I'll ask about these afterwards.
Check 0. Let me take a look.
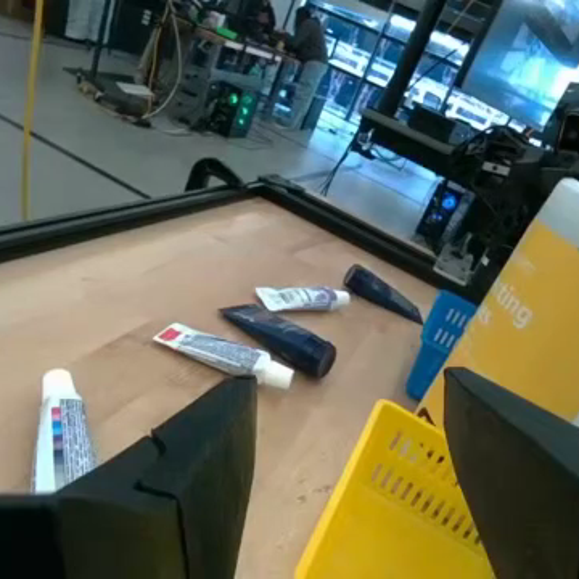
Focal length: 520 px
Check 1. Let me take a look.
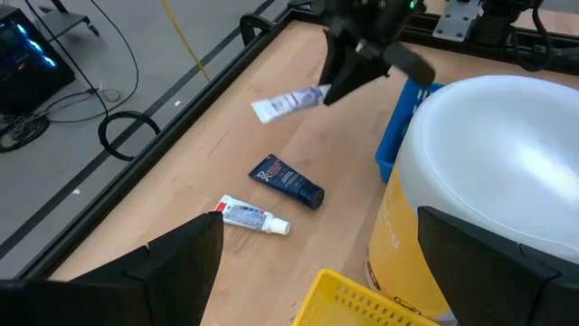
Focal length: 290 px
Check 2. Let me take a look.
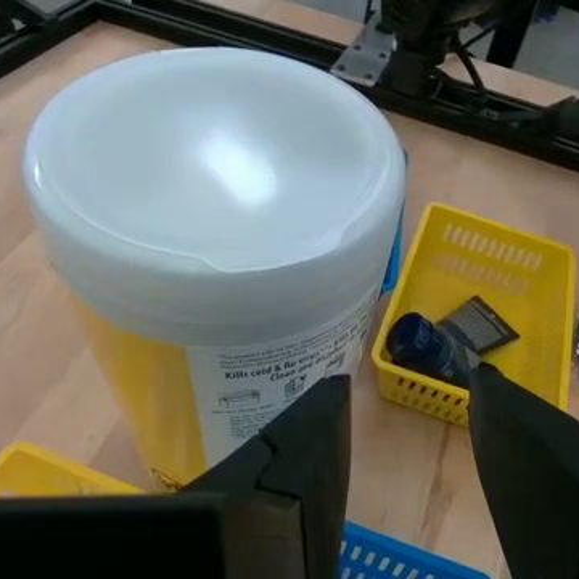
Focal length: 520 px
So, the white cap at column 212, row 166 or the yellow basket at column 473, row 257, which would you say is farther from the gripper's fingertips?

yellow basket

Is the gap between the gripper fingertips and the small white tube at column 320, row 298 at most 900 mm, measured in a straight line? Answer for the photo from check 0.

yes

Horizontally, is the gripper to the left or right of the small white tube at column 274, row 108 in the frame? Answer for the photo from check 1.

right

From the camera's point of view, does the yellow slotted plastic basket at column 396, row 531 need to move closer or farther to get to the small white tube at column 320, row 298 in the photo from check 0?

farther

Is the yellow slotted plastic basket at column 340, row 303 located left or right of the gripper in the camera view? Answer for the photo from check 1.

right

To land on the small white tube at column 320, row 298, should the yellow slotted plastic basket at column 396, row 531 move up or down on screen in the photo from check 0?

up

